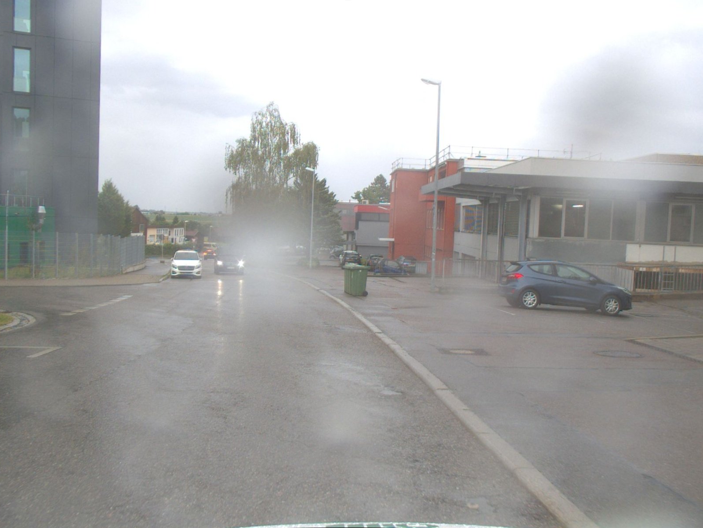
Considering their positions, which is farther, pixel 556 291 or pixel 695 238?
pixel 695 238

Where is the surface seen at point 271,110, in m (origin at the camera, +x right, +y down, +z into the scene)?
(-7.30, -13.37, 64.94)

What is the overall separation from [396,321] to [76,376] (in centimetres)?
862

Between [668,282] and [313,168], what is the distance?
35503 mm

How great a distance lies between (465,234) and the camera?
52685 mm

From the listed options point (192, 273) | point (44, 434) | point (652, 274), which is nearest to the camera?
point (44, 434)

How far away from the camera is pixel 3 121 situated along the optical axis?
4968 cm

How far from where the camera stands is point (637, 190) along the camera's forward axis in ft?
117

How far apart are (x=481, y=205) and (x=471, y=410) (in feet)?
138

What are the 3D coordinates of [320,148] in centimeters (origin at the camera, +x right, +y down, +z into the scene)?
(-288, -1024, 6616)

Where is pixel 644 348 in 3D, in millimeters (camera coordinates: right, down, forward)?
(4981, 1367, 12098)

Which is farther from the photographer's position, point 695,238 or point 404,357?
point 695,238

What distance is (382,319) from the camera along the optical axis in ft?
54.5

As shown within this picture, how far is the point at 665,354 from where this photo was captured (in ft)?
37.3

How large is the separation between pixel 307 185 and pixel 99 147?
67.9 ft

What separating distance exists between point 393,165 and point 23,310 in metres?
60.8

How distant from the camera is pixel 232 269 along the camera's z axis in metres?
48.3

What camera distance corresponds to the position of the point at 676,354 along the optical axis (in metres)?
11.3

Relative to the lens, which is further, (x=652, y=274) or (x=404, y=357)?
(x=652, y=274)

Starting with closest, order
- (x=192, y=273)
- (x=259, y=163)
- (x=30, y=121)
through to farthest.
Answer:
1. (x=192, y=273)
2. (x=30, y=121)
3. (x=259, y=163)

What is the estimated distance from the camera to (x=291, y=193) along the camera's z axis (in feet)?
219

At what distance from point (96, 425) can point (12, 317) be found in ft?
39.6

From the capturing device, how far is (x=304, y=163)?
63556 millimetres
